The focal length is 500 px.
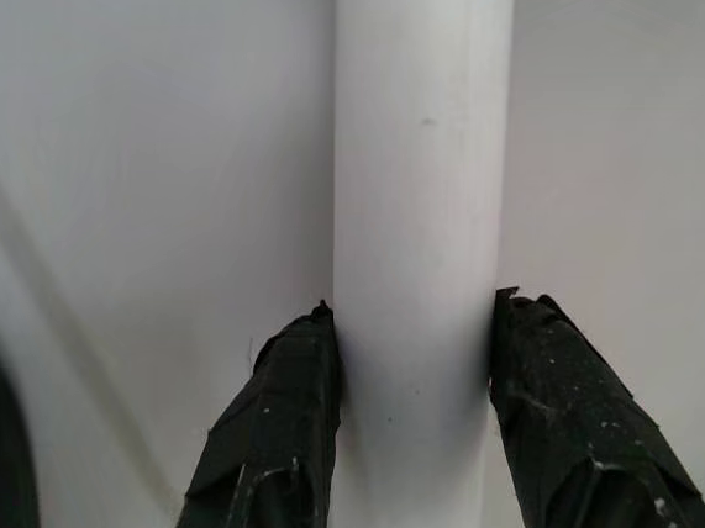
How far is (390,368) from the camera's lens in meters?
0.09

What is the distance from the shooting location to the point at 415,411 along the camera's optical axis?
87mm

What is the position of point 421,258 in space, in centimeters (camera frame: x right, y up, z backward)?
(1.1, 0.1, -8.0)

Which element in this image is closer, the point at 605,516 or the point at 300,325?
the point at 605,516

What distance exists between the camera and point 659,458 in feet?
0.19

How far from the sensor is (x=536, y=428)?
6.9cm

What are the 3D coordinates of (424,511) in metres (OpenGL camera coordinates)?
(0.013, -0.046, -0.093)

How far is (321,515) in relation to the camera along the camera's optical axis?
0.220 feet

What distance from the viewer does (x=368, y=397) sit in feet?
0.29

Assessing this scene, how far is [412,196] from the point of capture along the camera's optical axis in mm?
77

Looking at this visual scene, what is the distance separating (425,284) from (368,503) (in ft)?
0.15

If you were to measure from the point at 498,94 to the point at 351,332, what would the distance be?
0.05 m

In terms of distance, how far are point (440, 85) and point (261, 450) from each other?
57mm

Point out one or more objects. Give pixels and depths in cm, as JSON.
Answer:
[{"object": "white round table leg", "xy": [424, 159], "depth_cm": 7.6}]

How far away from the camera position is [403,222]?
3.10 inches

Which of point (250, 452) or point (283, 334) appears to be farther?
point (283, 334)

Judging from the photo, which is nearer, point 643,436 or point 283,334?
point 643,436

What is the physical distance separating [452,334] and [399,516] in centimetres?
3.8
